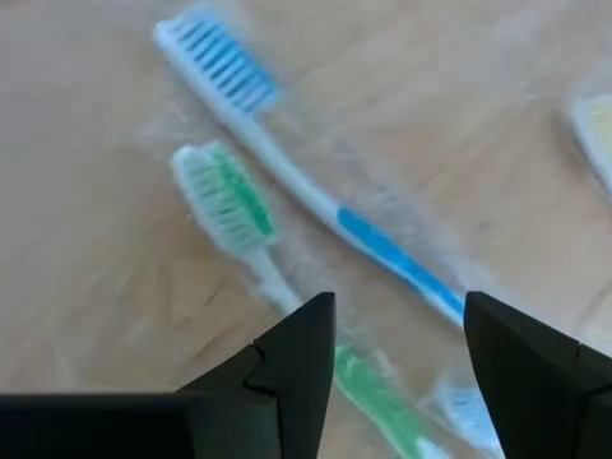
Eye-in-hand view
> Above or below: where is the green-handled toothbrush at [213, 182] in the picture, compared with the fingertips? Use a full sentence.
In the picture, the green-handled toothbrush at [213, 182] is above the fingertips.
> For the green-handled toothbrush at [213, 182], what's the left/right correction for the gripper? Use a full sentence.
The lateral offset of the green-handled toothbrush at [213, 182] from the gripper fingertips is 2 inches left.
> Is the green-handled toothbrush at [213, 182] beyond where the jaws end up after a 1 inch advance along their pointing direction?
No.
